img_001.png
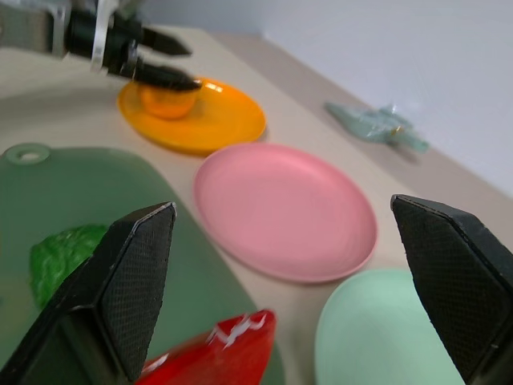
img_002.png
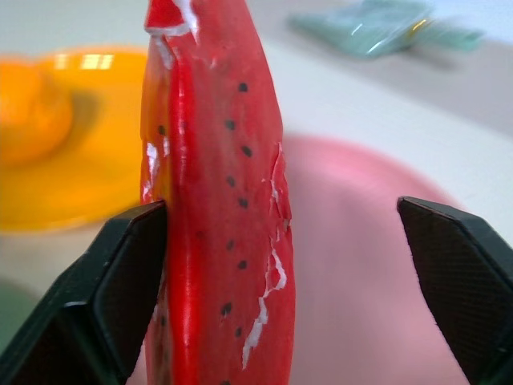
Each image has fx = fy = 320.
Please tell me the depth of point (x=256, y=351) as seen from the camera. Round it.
10 cm
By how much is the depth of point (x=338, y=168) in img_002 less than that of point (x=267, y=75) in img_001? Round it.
44 cm
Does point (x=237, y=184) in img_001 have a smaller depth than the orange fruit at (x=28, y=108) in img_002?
nope
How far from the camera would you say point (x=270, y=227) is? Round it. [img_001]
31 cm
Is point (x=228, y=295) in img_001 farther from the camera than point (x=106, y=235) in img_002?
yep
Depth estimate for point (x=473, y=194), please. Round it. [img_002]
21 cm
